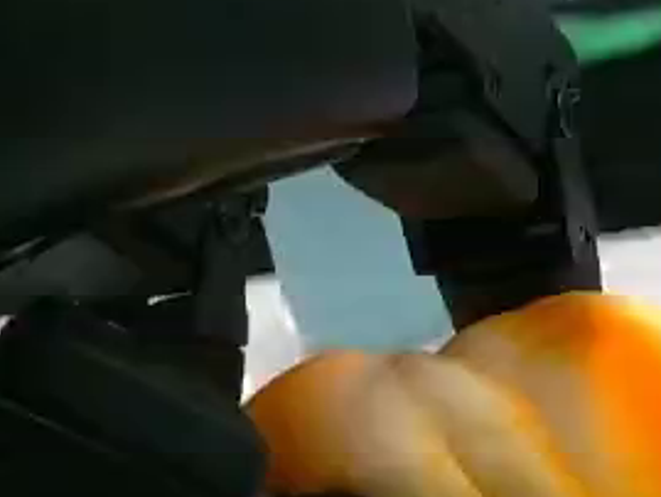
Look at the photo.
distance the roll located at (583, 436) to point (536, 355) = 13 mm
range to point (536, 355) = 123 mm
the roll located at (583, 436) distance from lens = 115 mm
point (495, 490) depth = 110 mm
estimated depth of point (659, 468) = 117 mm
